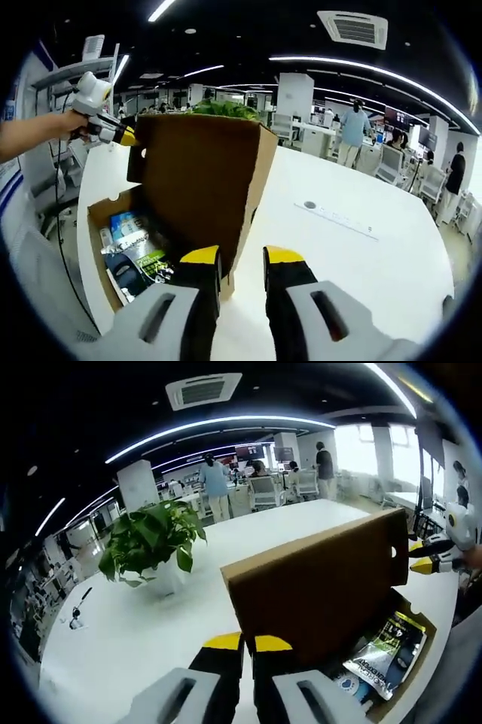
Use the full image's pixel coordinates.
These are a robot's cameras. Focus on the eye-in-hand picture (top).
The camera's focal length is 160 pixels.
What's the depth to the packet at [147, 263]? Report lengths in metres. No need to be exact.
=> 0.17 metres
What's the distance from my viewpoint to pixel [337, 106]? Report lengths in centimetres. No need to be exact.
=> 512 centimetres
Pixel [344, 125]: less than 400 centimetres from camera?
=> yep
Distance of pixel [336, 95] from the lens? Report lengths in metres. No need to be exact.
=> 4.89 metres
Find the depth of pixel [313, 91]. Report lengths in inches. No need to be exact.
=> 206 inches
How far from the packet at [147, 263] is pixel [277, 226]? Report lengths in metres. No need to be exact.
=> 0.29 metres
